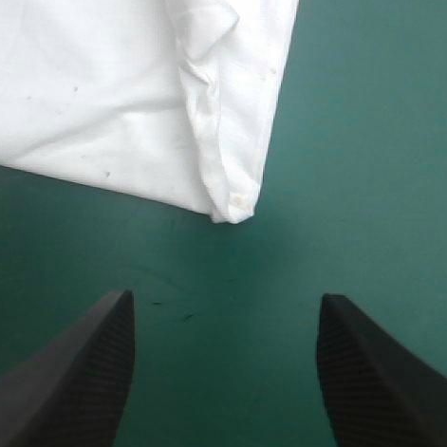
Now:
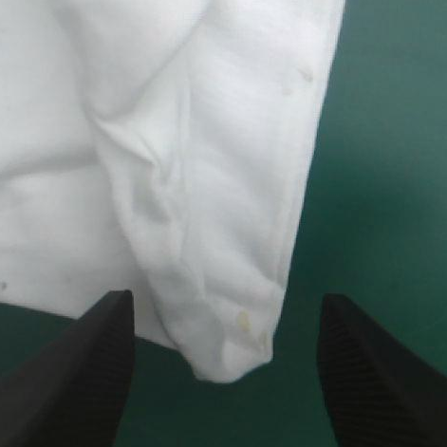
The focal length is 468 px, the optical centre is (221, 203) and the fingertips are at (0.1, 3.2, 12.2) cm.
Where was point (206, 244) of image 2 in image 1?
[221, 158]
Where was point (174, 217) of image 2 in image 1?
[214, 112]
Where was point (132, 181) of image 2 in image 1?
[197, 95]
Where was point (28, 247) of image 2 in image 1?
[126, 150]
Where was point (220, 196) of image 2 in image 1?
[229, 132]
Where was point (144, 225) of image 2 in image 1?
[200, 116]
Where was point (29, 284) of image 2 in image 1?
[123, 172]
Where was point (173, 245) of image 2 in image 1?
[213, 125]
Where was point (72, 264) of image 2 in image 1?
[149, 161]
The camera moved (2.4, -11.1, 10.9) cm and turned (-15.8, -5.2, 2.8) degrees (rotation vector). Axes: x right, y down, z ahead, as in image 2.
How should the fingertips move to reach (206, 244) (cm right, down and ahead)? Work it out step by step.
Same point in image 1: (221, 158)
Lens distortion: small
With the camera's turn undone = (221, 158) rotated by (15.8, 5.2, -2.8) degrees = (260, 19)
Shift in y = 19 - 244 = -225 px
Pixels from centre = 19 - 203 = -184 px
Depth = (focal length * move down - pixels from centre * move ahead) / shift = (468 * (-11.1) - (-184) * 10.9) / (-225) = (-5194.8 - (-2005.6)) / (-225) = -3189.2 / (-225) = 14.2 cm
Right of the camera = (x - centre x) * depth / focal length = (206 - 221) * 14.2 / 468 = -0.5 cm
Down from the camera = (y - centre y) * depth / focal length = (244 - 203) * 14.2 / 468 = 1.2 cm
From the fingertips = (right, down, depth) - fingertips = (-0.5, 1.2, 14.2) - (0.1, 3.2, 12.2) = (-0.6, -2.0, 2.0) cm
Between the fingers? no
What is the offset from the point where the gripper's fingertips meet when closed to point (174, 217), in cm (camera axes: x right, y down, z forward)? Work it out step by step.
Same point in image 1: (214, 112)
Lens distortion: small
With the camera's turn undone = (214, 112) rotated by (15.8, 5.2, -2.8) degrees = (250, -34)
Shift in y = -34 - 217 = -251 px
Pixels from centre = -34 - 203 = -237 px
Depth = (focal length * move down - pixels from centre * move ahead) / shift = (468 * (-11.1) - (-237) * 10.9) / (-251) = (-5194.8 - (-2583.3)) / (-251) = -2611.5 / (-251) = 10.4 cm
Right of the camera = (x - centre x) * depth / focal length = (174 - 221) * 10.4 / 468 = -1.0 cm
Down from the camera = (y - centre y) * depth / focal length = (217 - 203) * 10.4 / 468 = 0.3 cm
From the fingertips = (right, down, depth) - fingertips = (-1.0, 0.3, 10.4) - (0.1, 3.2, 12.2) = (-1.1, -2.9, -1.8) cm
Between the fingers? no
